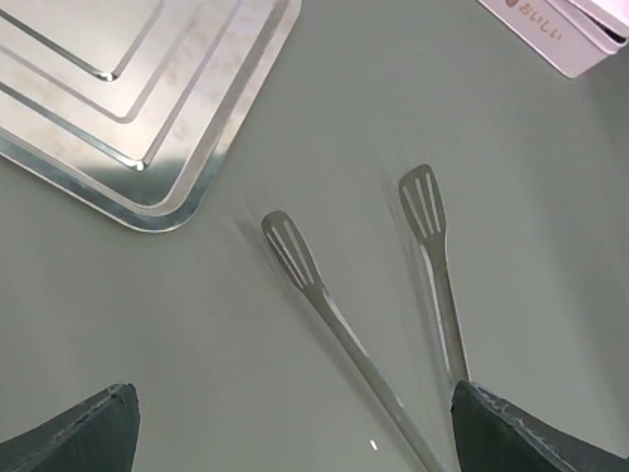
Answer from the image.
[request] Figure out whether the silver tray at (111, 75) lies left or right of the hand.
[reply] Left
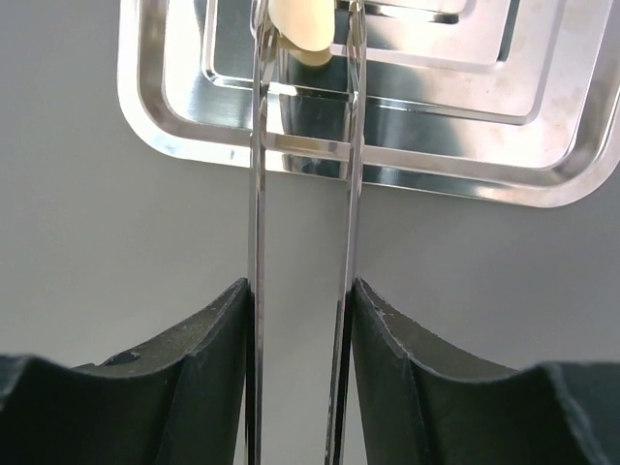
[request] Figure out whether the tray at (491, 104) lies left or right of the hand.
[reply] Right
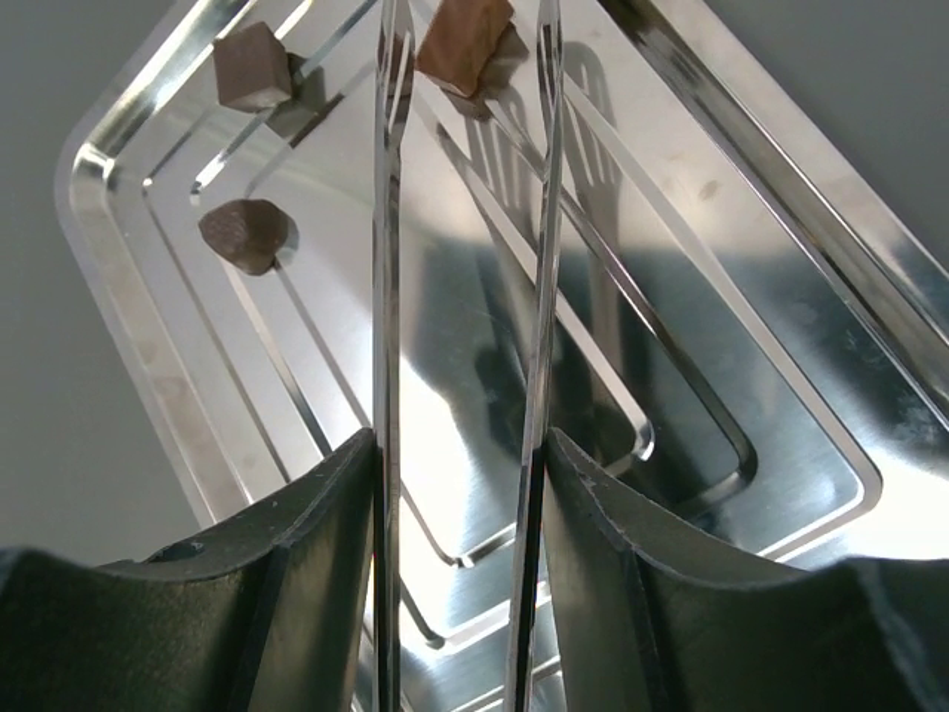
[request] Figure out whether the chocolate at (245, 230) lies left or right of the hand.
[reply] Left
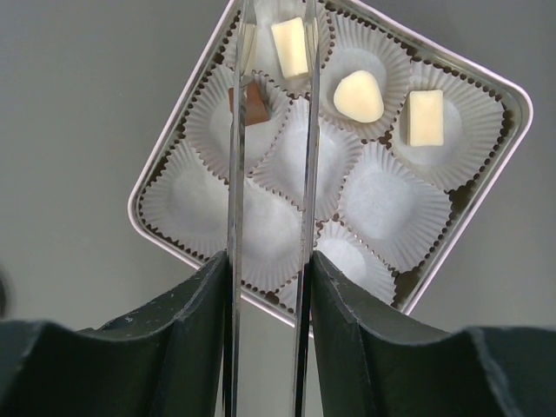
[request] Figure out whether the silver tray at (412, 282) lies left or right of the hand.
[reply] Right
